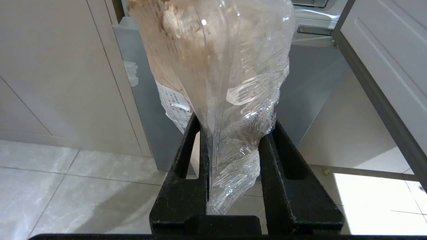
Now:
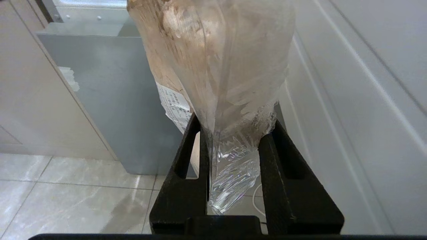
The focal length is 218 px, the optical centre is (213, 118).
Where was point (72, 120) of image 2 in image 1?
[111, 114]
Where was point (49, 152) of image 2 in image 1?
[78, 145]
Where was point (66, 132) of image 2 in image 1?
[101, 126]
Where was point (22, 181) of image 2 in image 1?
[51, 172]
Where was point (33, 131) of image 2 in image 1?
[68, 123]
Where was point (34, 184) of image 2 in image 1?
[63, 176]
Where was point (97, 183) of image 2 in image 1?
[127, 178]
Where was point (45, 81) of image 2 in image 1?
[95, 74]
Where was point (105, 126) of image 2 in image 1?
[151, 122]
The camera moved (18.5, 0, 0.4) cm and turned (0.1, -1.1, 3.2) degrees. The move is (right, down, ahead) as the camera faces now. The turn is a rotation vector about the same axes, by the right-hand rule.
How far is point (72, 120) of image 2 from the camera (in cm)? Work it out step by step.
Same point in image 1: (111, 114)
Lens distortion: small
Without the rotation = (111, 114) rotated by (-0.1, 1.1, -3.2) degrees = (116, 120)
Disparity in x = 116 - 72 = 44 px
Pixels from centre = 116 - 213 = -97 px
Depth = (focal length * move right - pixels from centre * move ahead) / disparity = (218 * 18.5 - (-97) * 0.4) / 44 = (4033 - (-38.8)) / 44 = 4071.8 / 44 = 92.5 cm
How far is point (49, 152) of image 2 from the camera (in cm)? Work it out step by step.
Same point in image 1: (78, 145)
Lens distortion: small
Without the rotation = (78, 145) rotated by (-0.1, 1.1, -3.2) degrees = (85, 152)
Disparity in x = 85 - 49 = 36 px
Pixels from centre = 85 - 213 = -128 px
Depth = (focal length * move right - pixels from centre * move ahead) / disparity = (218 * 18.5 - (-128) * 0.4) / 36 = (4033 - (-51.2)) / 36 = 4084.2 / 36 = 113.4 cm
